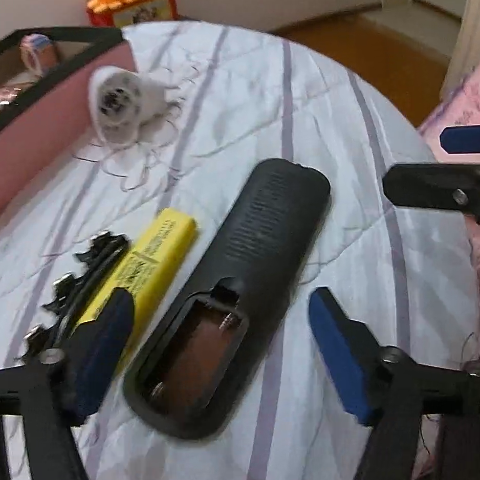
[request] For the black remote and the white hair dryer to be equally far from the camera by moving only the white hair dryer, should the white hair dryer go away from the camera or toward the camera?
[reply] toward the camera
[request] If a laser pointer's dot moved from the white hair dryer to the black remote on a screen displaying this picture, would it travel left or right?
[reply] right
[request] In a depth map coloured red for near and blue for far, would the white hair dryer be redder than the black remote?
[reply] no
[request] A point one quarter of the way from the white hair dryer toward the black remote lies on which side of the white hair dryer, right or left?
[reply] right
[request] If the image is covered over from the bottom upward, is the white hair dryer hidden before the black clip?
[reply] no
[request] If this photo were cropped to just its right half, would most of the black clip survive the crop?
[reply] no
